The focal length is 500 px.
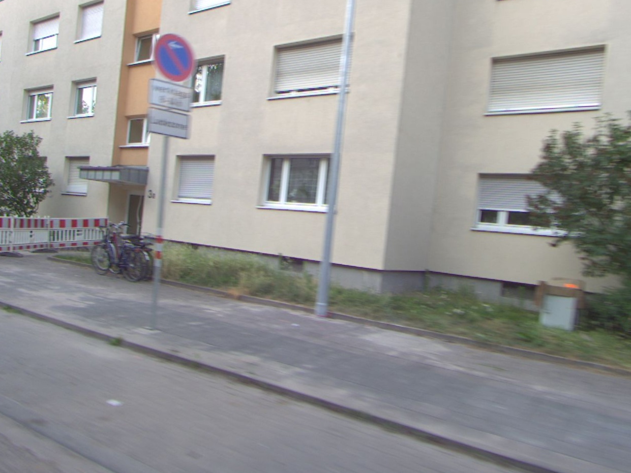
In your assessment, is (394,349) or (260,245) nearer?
(394,349)

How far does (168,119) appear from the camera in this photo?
6.52 meters

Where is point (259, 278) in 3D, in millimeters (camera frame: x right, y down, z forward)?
(-1194, 862, 10540)

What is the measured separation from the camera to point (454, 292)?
37.3ft

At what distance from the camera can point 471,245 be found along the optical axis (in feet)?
41.4

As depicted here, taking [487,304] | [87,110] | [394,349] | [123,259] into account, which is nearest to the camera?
[394,349]

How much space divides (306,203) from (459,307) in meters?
5.02

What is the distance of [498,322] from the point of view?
884 cm

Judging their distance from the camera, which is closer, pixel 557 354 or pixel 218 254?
pixel 557 354

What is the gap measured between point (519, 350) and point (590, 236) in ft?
9.73

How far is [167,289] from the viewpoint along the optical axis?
34.4 feet

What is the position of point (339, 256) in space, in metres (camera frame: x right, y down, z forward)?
(0.57, 0.47, 11.86)

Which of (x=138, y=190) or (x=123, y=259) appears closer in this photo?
(x=123, y=259)

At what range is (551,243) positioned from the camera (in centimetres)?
1161

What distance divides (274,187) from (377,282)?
4.08 metres

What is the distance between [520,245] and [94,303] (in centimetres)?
935

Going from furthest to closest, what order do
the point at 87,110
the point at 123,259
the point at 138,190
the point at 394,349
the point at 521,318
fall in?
the point at 87,110
the point at 138,190
the point at 123,259
the point at 521,318
the point at 394,349

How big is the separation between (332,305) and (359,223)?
2675mm

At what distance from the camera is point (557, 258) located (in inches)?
454

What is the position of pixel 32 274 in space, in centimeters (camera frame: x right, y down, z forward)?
(-604, 77, 1059)

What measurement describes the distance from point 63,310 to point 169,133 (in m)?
3.12

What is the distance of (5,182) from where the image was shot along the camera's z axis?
1664 centimetres

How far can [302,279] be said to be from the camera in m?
10.9
